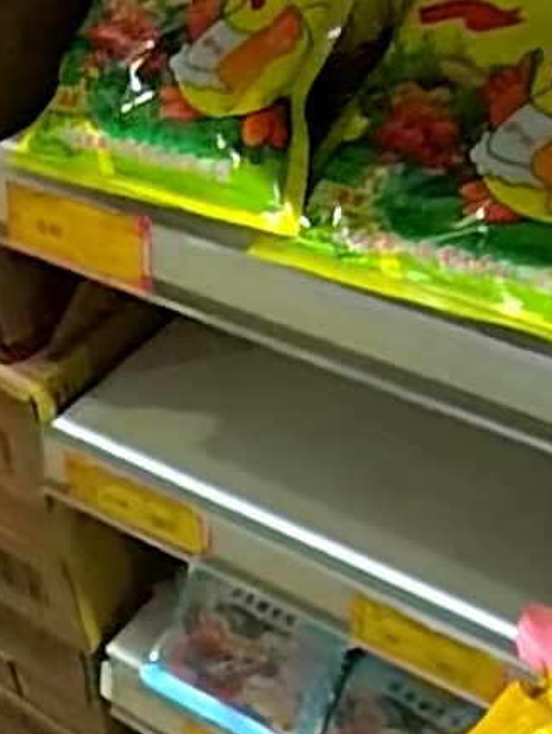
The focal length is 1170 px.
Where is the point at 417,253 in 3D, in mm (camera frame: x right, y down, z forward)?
(62, -49, 509)

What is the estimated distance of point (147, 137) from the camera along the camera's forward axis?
56.7 cm

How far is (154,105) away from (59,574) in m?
0.438

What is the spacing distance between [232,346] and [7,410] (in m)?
0.155

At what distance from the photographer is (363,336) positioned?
53.2 centimetres

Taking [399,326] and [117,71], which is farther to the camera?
[117,71]

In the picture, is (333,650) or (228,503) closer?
(228,503)

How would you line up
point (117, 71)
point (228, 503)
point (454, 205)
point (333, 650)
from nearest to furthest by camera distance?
point (454, 205), point (117, 71), point (228, 503), point (333, 650)

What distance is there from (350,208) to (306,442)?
208mm

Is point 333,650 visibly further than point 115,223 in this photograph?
Yes

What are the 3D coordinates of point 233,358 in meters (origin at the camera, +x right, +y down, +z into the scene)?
(-0.028, -0.006, 0.778)

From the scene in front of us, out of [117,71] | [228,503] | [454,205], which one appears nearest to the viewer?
[454,205]

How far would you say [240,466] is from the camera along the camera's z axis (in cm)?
72.2

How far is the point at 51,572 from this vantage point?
2.922 ft

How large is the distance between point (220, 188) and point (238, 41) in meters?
0.073

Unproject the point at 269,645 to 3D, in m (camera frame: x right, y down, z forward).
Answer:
(-0.005, 0.202, 0.849)

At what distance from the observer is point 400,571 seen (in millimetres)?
643

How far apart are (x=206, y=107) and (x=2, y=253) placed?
187 millimetres

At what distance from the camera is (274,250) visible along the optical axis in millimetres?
552

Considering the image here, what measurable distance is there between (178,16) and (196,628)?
479mm

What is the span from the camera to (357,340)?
0.535 meters

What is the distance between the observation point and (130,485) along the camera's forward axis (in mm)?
726

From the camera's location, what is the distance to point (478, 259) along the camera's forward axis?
19.41 inches
